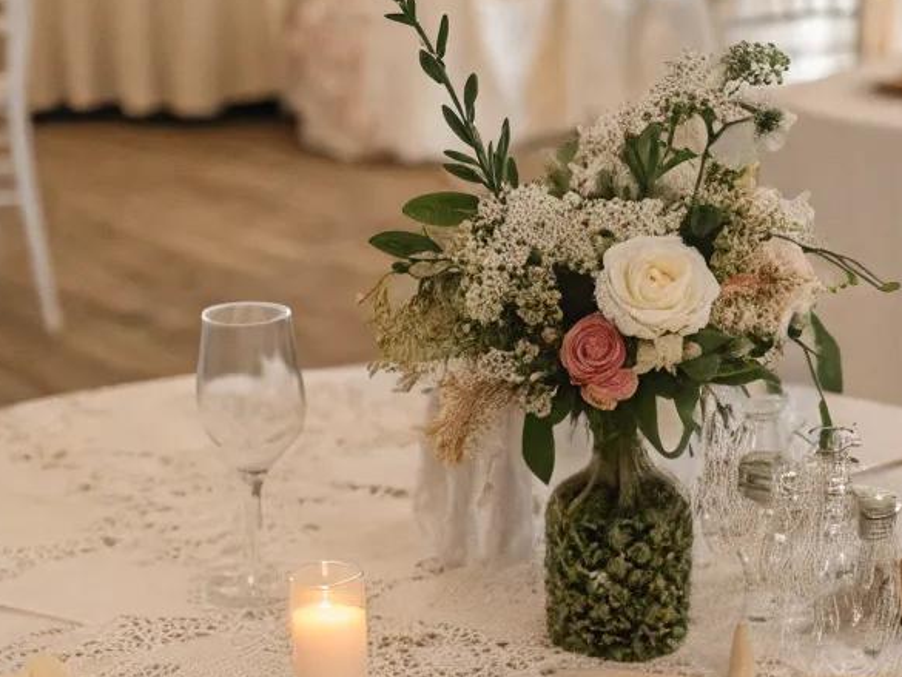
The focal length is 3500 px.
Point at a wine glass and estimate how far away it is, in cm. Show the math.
Position in the image: (249, 418)
Opposite edges: (249, 605), (250, 304)
Size in the image = √((250 - 249)² + (605 - 304)²) = 301 px
Physical size ≈ 20.7 cm
Distance from the camera = focal length × physical size / size in the image = 3500 × 20.7 / 301 = 240.7 cm
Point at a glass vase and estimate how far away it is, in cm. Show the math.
Position in the image: (617, 555)
Opposite edges: (615, 659), (622, 435)
Size in the image = √((622 - 615)² + (659 - 435)²) = 224 px
Physical size ≈ 14.9 cm
Distance from the camera = focal length × physical size / size in the image = 3500 × 14.9 / 224 = 232.8 cm
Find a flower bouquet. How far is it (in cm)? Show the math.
Position in the image: (606, 313)
Opposite edges: (597, 654), (620, 110)
Size in the image = √((620 - 597)² + (654 - 110)²) = 544 px
Physical size ≈ 34.6 cm
Distance from the camera = focal length × physical size / size in the image = 3500 × 34.6 / 544 = 222.6 cm
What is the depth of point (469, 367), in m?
2.262
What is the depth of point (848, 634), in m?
2.303
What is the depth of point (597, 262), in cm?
218.2
